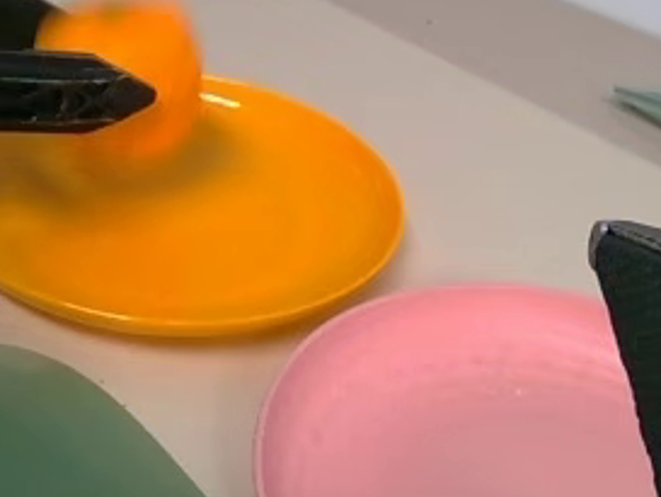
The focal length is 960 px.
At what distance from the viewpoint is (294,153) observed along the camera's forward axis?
44.9 centimetres

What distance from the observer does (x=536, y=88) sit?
59.2cm

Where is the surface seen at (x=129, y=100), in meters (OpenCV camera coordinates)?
(-0.078, -0.057, 0.363)

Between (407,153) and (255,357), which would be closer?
(255,357)

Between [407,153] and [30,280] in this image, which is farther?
[407,153]

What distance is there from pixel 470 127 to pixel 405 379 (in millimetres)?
228

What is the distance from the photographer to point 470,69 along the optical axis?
23.85 inches

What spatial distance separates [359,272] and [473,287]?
1.65 inches

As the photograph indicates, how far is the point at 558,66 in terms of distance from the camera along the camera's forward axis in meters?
0.630

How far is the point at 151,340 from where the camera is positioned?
0.333 m

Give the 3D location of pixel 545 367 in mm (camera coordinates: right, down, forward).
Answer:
(73, 41, 352)

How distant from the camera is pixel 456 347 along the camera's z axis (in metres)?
0.352

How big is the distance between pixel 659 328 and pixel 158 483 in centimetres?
21.2

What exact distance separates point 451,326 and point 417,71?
267 millimetres

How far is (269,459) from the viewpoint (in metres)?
0.287

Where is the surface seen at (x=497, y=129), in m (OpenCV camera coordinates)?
(0.087, -0.064, 0.532)

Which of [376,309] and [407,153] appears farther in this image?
[407,153]

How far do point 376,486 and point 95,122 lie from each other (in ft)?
0.559

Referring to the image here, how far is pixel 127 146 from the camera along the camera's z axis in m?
0.389

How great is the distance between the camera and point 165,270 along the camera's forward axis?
0.365m

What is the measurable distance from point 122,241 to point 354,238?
94 millimetres
